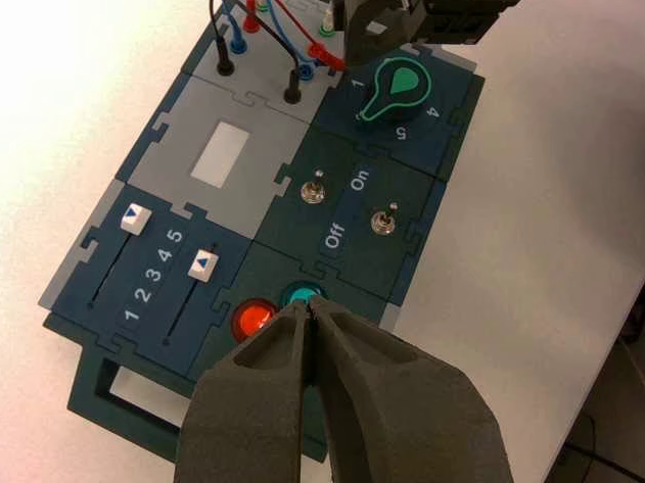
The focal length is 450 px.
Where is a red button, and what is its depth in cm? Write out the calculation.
Pixel: (256, 309)
Opposite edges: (232, 330), (269, 302)
Size in pixels = √((269 − 232)² + (330 − 302)²) = 46 px
Physical size ≈ 2.9 cm
Distance from the camera = focal length × physical size ÷ size in pixels = 450 × 2.9 ÷ 46 = 28.4 cm
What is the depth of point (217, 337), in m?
0.29
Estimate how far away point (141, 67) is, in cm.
43.9
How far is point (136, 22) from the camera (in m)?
0.45
